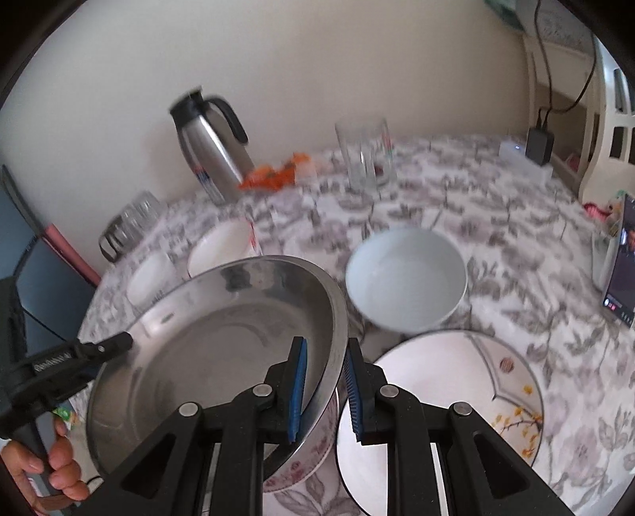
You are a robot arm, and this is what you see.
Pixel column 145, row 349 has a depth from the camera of 19.0 cm.
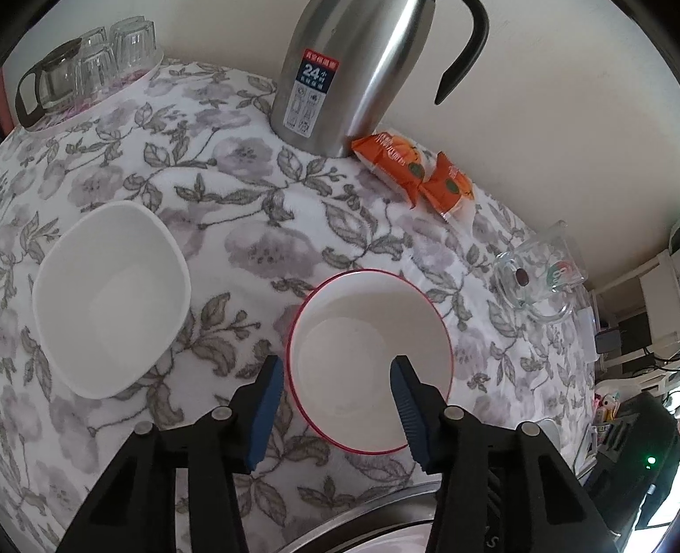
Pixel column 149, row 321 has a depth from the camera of 16.1 cm.
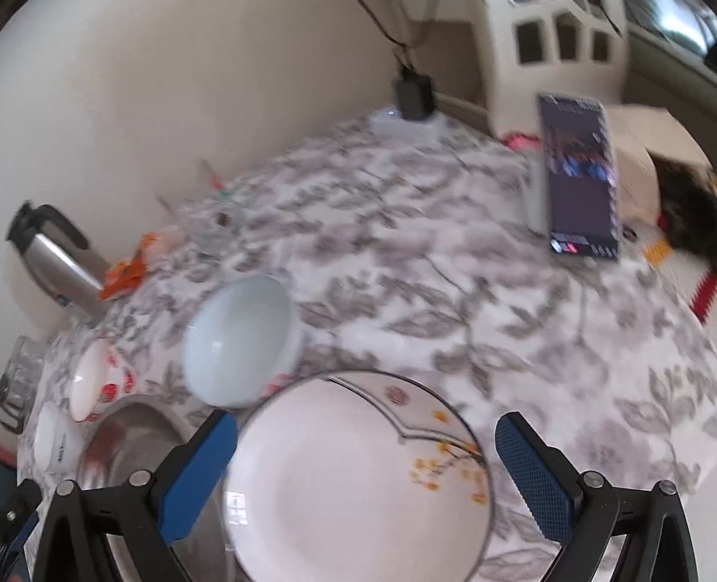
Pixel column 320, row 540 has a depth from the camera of 16.2 cm.
